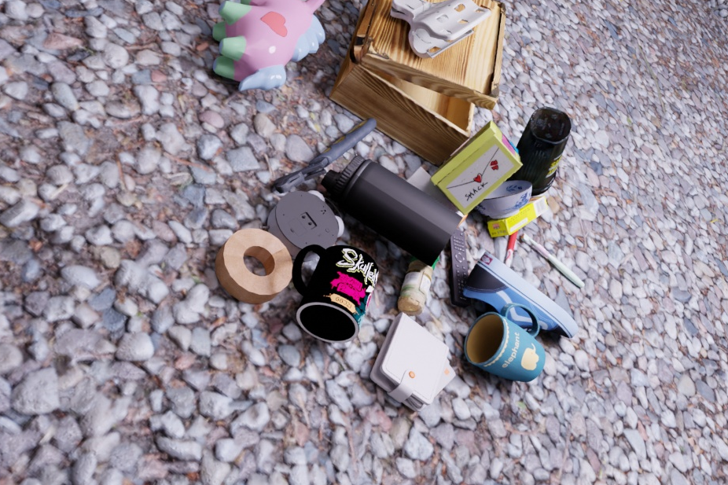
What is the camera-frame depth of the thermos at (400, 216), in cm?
104.2
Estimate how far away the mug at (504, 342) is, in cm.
107.2
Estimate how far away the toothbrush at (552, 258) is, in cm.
130.5
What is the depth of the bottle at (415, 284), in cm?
106.2
